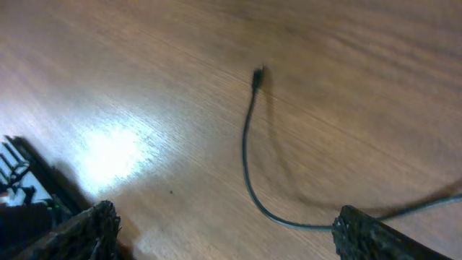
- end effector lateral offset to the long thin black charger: 16 cm to the right
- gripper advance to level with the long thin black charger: 7 cm
